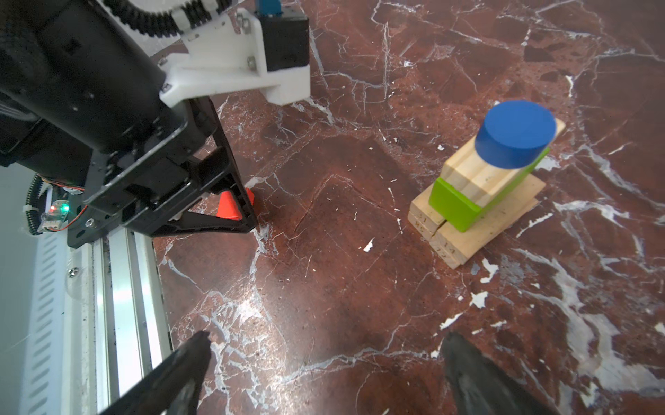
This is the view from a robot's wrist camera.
<question>For the fingers to point straight at the lime-green bar at x=456, y=208, how much horizontal and vertical travel is needed in cm? Number only. Use signs: + is right and up.</question>
<answer>[8.4, 2.3]</answer>
<question>Between the red block at x=227, y=209 and the blue disc at x=514, y=138, which sits closer to the tool tip?</question>
<answer>blue disc</answer>
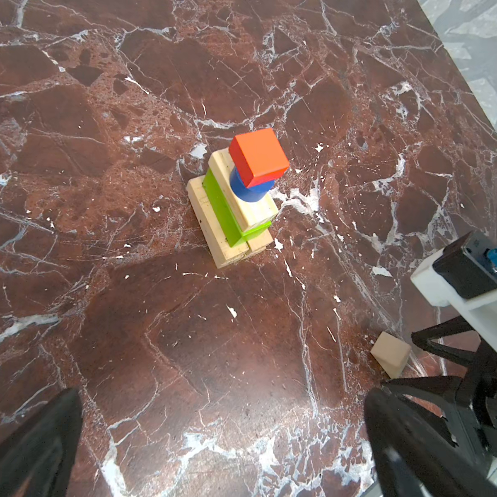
<question>For the fingers to point straight at the tower at x=238, y=198, how much horizontal and vertical travel is needed in cm? Number only. Use signs: + is right and up.</question>
<answer>[1.2, 2.6]</answer>
